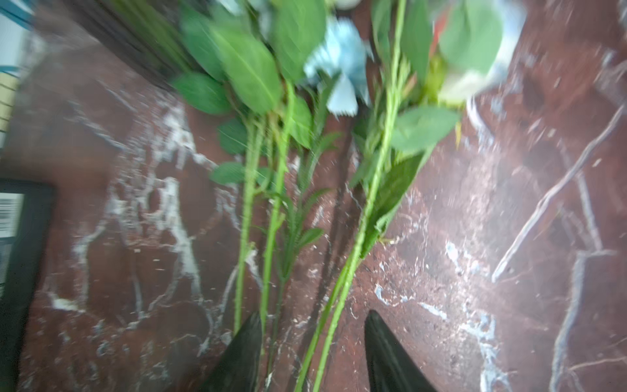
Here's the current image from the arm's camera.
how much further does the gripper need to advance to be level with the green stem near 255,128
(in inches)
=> 5.4
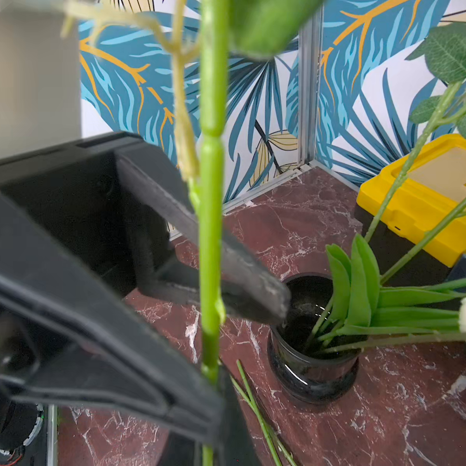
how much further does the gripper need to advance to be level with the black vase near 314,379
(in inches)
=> 4.7
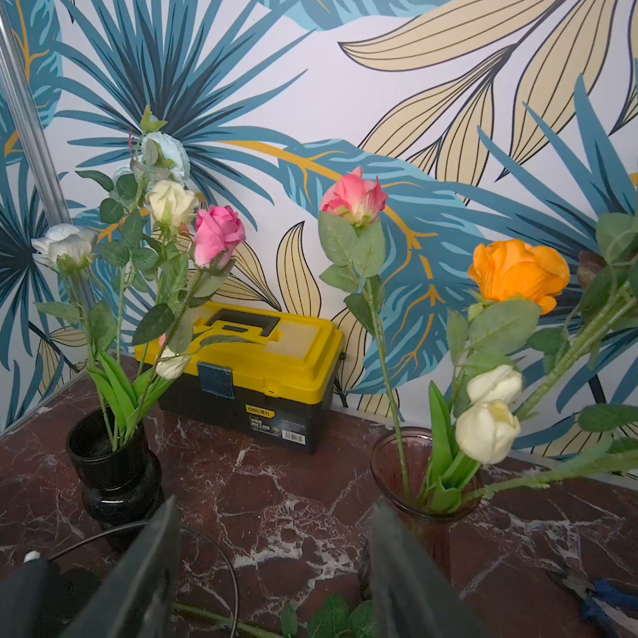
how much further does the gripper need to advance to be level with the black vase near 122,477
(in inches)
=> 10.0
